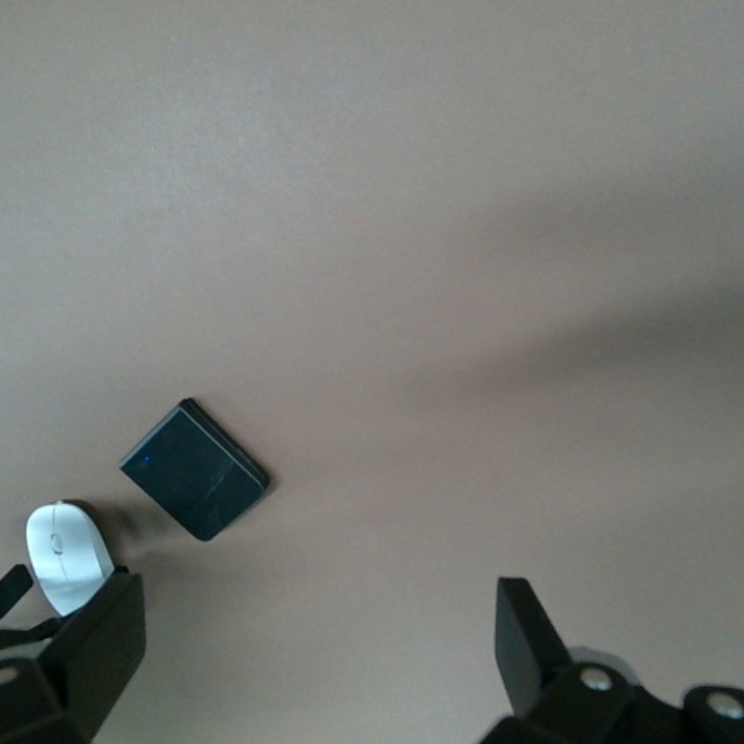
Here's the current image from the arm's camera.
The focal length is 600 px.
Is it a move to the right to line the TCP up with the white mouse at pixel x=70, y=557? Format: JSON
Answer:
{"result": false}
